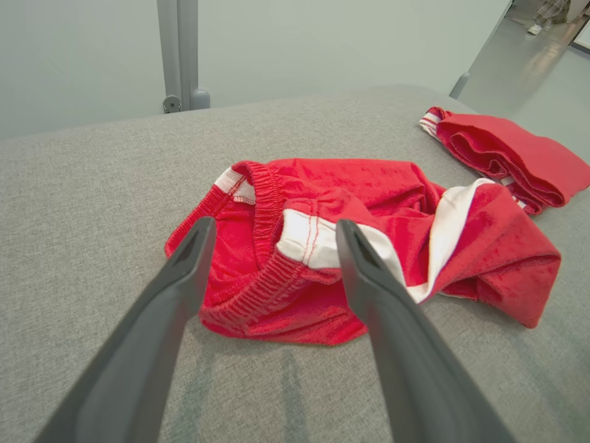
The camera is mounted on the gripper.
> The spot at column 249, row 314 from the gathered elastic waistband at pixel column 264, row 202, distance?
The Euclidean distance from the spot at column 249, row 314 to the gathered elastic waistband at pixel column 264, row 202 measures 8.7 cm.
> Can you tell me which is farther away, the spot at column 166, row 54 or the gathered elastic waistband at pixel column 264, row 202?
Between the spot at column 166, row 54 and the gathered elastic waistband at pixel column 264, row 202, the object deeper in the scene is the spot at column 166, row 54.
> Report the depth value at the spot at column 244, row 381.
From the viewpoint of this photo, the spot at column 244, row 381 is 16.9 cm away.
> Figure out whether the spot at column 304, row 58 or the spot at column 249, row 314 is nearer the camera.
In the depth comparison of the spot at column 249, row 314 and the spot at column 304, row 58, the closer one is the spot at column 249, row 314.
> What's the camera depth reading for the spot at column 110, row 16?
The range from the camera to the spot at column 110, row 16 is 43.9 cm.
